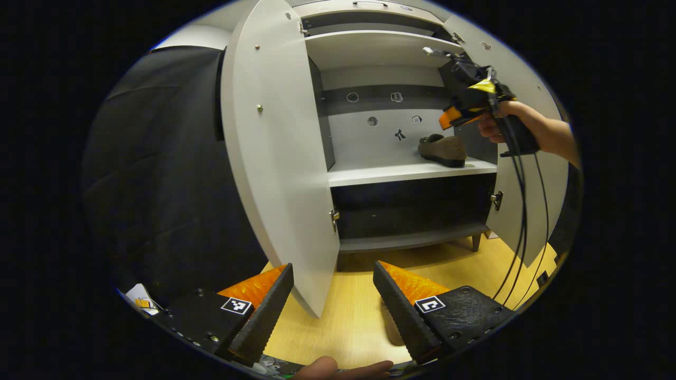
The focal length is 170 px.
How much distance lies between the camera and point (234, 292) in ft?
0.265

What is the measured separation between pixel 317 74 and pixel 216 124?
0.482m

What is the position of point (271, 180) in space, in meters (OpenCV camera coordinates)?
(-0.061, -0.013, 0.146)

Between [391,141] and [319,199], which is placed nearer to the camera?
[319,199]

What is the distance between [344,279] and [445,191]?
50.9 centimetres

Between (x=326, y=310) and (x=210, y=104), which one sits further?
(x=210, y=104)

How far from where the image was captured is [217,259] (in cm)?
58.8

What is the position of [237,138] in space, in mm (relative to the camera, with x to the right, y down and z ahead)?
(-73, -45, 102)

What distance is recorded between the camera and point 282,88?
0.549 ft

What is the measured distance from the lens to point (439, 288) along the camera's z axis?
82 mm

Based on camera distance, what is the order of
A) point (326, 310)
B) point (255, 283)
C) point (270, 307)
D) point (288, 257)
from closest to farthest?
1. point (270, 307)
2. point (255, 283)
3. point (288, 257)
4. point (326, 310)

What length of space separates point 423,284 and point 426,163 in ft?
1.250

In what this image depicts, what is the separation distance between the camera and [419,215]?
0.477 metres

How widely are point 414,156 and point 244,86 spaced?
544 mm

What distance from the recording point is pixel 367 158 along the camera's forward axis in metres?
0.573

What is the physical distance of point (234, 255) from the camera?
26.84 inches

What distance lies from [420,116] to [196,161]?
3.015 ft

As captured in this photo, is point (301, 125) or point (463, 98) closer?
point (301, 125)

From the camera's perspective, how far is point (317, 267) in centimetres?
23.8

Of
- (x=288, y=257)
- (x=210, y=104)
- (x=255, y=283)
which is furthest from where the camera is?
(x=210, y=104)

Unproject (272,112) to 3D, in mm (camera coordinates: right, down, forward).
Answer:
(-67, -95, 148)

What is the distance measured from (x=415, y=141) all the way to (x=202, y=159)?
874 millimetres

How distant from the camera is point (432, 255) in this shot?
1.400 ft
